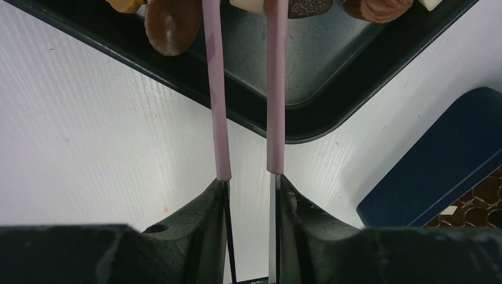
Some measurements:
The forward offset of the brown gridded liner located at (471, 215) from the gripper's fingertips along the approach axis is 4.2 cm.
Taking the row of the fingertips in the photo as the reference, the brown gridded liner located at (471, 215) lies below it.
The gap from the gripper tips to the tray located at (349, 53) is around 10.3 cm.
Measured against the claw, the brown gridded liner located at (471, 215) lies right.
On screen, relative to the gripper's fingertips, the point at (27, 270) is lower.
